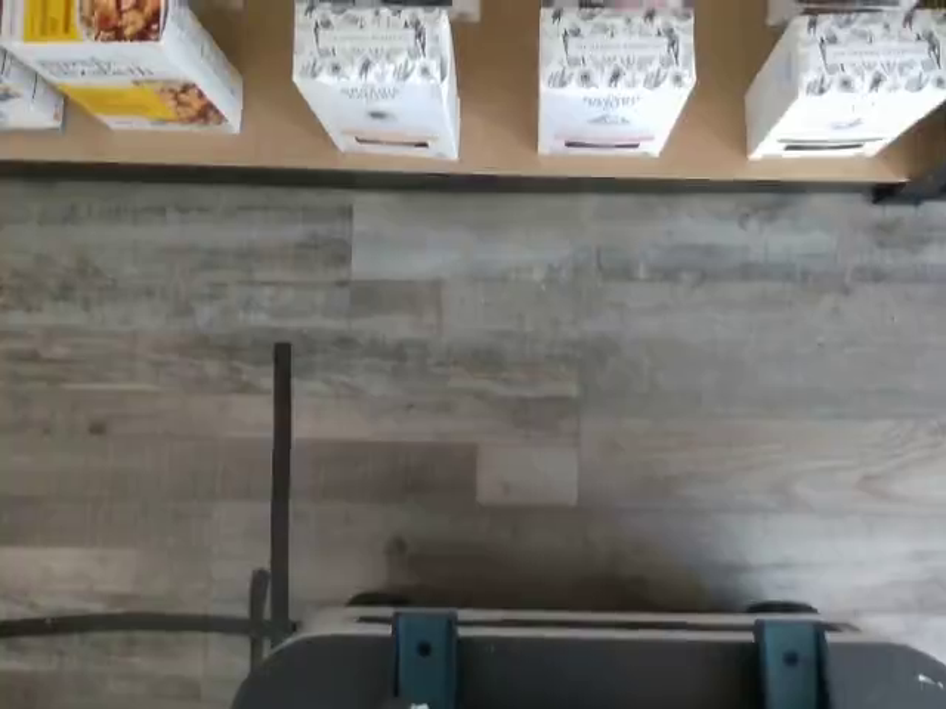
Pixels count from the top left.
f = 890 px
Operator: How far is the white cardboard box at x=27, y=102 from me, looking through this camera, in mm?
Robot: 847mm
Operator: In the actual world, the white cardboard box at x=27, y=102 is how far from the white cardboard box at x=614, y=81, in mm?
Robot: 554mm
